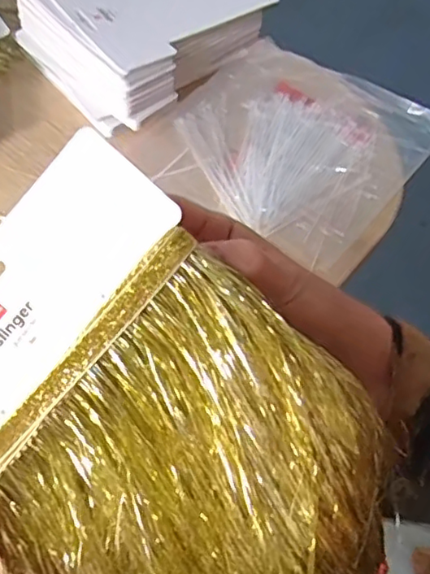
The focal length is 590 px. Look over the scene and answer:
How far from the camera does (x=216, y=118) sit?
56.1 cm

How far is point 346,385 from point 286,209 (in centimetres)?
27.4

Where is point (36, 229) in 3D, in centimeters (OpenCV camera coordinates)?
(-7.4, -2.4, 24.2)

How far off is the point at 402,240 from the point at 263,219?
1326mm

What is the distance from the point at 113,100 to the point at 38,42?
0.11m

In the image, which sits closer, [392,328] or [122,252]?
[122,252]

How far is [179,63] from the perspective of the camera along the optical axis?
21.36 inches

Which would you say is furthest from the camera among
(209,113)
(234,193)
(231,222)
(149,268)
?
(209,113)

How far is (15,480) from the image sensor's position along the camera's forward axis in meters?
0.23

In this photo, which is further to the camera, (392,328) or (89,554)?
(392,328)

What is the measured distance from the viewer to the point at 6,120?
1.745ft

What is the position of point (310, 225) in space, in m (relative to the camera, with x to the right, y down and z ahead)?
(0.078, -0.050, 0.495)

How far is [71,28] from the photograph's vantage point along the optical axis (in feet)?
1.71

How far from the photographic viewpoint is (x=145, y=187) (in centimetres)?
24.0

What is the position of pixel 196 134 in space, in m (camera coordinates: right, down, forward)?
(-0.018, -0.139, 0.545)

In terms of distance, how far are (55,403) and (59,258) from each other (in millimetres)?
60

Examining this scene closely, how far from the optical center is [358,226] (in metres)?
0.51

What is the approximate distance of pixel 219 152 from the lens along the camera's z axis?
539 millimetres

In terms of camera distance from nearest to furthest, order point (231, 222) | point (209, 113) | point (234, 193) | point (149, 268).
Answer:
point (149, 268)
point (231, 222)
point (234, 193)
point (209, 113)

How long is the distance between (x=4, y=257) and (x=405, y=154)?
17.12 inches

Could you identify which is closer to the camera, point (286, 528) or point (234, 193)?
point (286, 528)

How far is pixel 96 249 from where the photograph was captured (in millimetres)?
244

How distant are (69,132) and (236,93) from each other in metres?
0.17
